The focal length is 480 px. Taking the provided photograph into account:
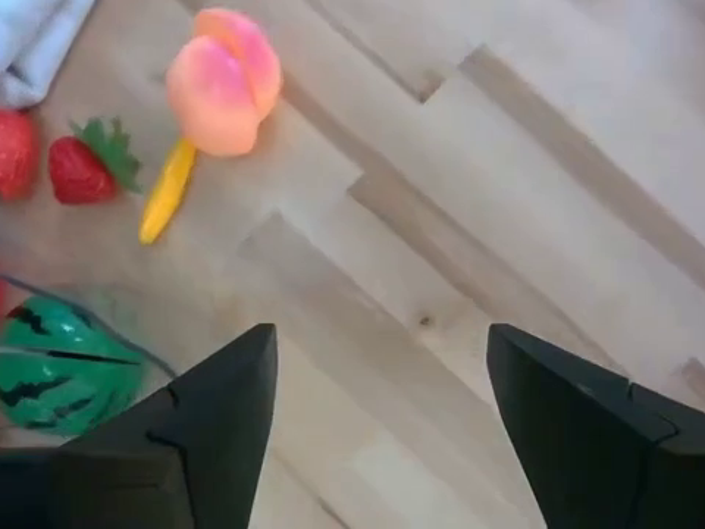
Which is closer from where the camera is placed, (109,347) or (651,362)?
(109,347)

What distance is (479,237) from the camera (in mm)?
239

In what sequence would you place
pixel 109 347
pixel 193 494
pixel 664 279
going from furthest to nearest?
pixel 664 279, pixel 109 347, pixel 193 494

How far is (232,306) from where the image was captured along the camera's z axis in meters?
0.241

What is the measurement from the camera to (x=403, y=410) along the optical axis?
0.240m

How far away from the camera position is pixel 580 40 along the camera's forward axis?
9.32 inches

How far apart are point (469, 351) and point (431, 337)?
20mm

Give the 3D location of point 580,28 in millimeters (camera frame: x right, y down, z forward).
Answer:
(114, -118, 237)

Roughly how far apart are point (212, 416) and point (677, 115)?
0.267 metres

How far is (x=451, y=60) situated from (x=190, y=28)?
13.3cm

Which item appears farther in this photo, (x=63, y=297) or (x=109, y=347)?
(x=63, y=297)

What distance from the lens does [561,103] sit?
237 millimetres

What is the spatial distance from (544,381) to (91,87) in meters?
0.254

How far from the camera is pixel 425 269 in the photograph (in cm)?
23.9

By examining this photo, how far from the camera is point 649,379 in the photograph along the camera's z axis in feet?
0.780

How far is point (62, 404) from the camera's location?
18.3 cm

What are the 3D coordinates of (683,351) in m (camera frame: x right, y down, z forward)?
(0.165, 0.044, 0.237)

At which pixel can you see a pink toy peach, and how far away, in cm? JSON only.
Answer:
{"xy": [225, 81], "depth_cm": 19.9}
